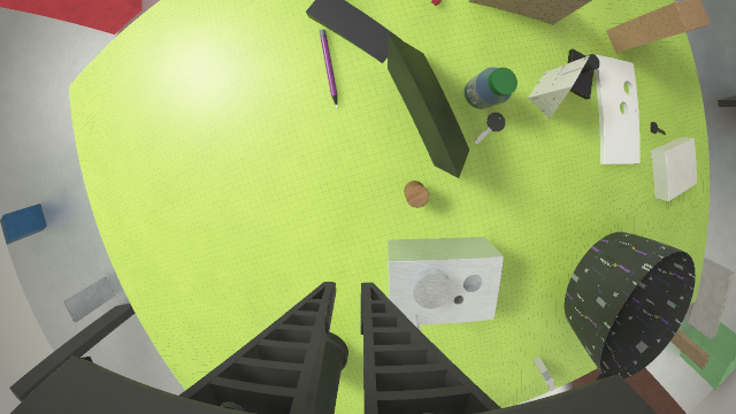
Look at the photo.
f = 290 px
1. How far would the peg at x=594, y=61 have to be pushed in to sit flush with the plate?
3.5 cm
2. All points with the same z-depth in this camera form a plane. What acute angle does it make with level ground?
13°
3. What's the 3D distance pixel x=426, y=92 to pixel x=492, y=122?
15.0 cm
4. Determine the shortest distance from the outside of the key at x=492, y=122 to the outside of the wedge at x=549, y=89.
5.0 cm
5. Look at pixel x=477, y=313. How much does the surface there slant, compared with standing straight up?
90°
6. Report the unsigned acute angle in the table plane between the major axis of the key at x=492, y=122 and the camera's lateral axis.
61°
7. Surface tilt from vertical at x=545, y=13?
0°
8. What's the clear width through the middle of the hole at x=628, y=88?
2.5 cm
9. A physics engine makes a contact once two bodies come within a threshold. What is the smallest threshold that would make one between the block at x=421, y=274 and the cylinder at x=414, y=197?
5.3 cm
